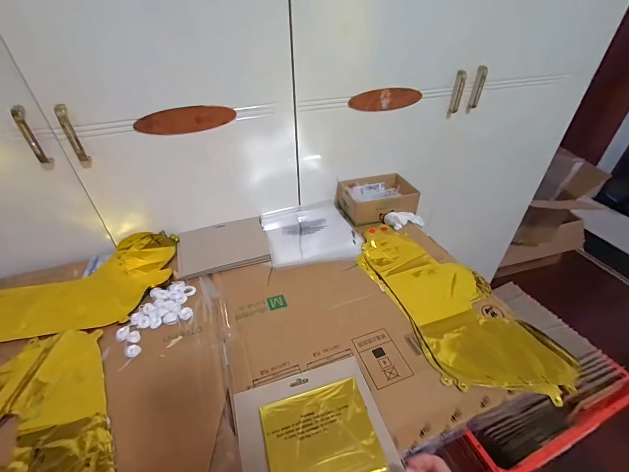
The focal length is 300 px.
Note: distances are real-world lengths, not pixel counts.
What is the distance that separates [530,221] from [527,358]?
1380 mm

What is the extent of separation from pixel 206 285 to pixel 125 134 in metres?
0.33

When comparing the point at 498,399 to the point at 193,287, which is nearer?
the point at 498,399

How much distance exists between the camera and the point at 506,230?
126.0 cm

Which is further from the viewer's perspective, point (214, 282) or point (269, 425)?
point (214, 282)

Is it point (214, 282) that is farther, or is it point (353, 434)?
point (214, 282)

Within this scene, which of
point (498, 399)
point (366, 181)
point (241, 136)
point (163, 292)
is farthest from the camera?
point (366, 181)

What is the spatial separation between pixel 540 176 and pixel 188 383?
1222mm

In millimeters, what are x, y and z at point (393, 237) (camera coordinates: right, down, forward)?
(188, 5, 716)

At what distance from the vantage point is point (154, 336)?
518 mm

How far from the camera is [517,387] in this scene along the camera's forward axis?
454mm

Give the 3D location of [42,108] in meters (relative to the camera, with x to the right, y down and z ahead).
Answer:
(-0.484, -0.227, 0.534)

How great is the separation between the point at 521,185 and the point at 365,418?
3.499ft

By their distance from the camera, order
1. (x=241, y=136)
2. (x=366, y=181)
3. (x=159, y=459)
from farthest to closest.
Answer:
(x=366, y=181)
(x=241, y=136)
(x=159, y=459)

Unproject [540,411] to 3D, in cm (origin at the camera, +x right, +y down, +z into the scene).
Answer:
(46.2, 36.0, 61.7)

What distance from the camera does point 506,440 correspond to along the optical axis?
0.61 metres

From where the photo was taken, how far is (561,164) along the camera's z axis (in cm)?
129.1

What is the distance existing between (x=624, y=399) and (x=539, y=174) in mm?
688

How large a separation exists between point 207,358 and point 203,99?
55.8 centimetres

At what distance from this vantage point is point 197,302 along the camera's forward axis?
1.877ft

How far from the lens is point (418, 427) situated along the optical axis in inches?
16.33

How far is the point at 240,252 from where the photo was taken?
66.3cm

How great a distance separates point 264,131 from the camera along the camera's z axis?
712mm
